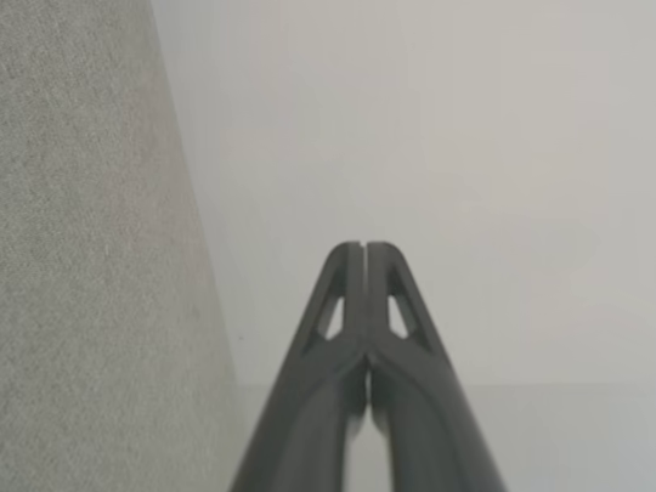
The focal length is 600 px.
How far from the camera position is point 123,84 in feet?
0.933

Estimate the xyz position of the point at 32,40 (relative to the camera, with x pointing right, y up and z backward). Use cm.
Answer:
(-10.9, 7.5, -21.5)

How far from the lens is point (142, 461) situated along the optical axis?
12.58 inches

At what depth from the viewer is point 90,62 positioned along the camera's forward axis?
25.5 cm

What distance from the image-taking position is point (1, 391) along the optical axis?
211 mm

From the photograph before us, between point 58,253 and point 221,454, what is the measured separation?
10.88 inches

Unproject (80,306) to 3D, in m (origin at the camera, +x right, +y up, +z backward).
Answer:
(-0.100, -0.023, -0.252)

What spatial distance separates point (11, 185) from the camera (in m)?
0.208

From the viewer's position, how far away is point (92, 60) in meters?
0.257

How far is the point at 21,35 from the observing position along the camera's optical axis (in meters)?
0.210

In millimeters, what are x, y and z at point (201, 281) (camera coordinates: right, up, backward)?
(-86, -22, -416)

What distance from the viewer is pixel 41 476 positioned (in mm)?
236

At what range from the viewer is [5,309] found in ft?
0.686
